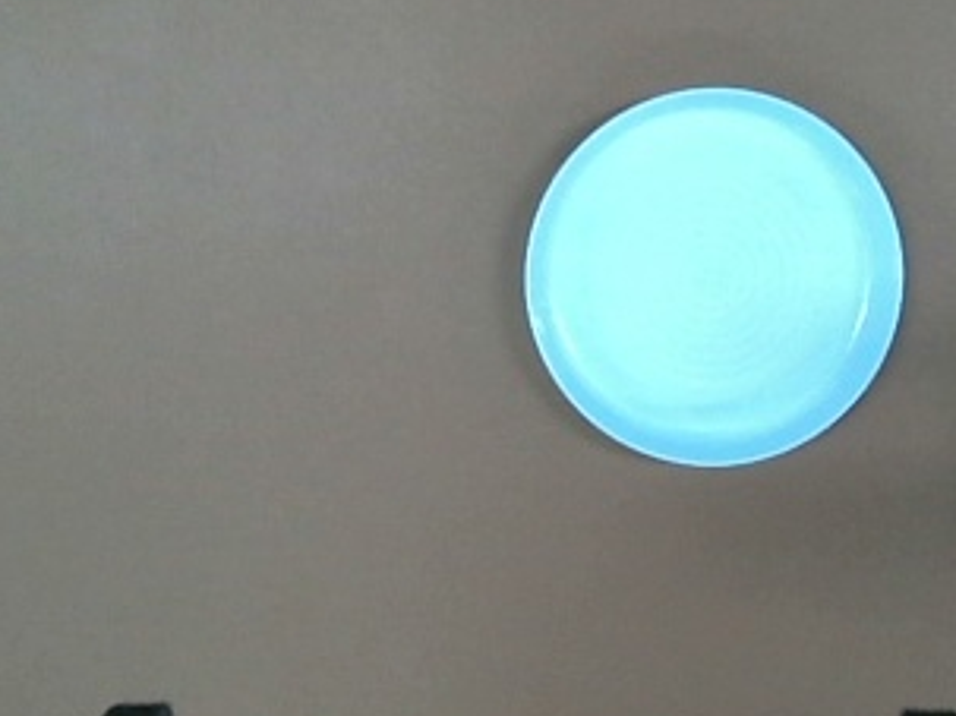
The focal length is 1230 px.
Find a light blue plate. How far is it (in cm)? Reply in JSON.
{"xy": [717, 253], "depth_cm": 61.5}
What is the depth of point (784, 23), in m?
0.61
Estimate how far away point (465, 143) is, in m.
0.61
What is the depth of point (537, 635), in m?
0.63
